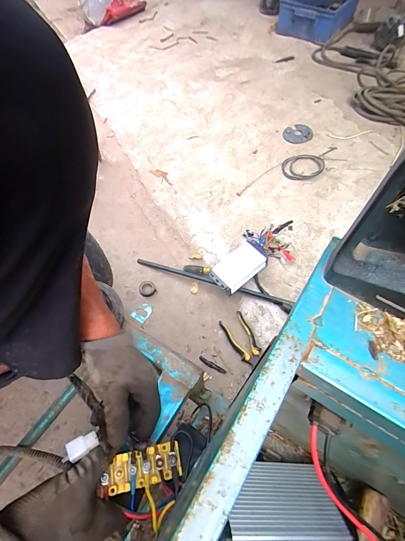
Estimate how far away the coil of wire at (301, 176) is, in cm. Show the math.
Endpoints: (280, 167), (325, 167)
Actual span ≈ 16.7 cm
Span in pixels = 325 − 280 = 45 px
Focal length ≈ 290 px
Distance = focal length × actual span ÷ span in pixels = 290 × 16.7 ÷ 45 = 107.6 cm
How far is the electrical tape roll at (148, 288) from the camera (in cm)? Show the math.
Endpoints: (138, 289), (156, 289)
Actual span ≈ 5.6 cm
Span in pixels = 156 − 138 = 18 px
Distance = focal length × actual span ÷ span in pixels = 290 × 5.6 ÷ 18 = 90.2 cm
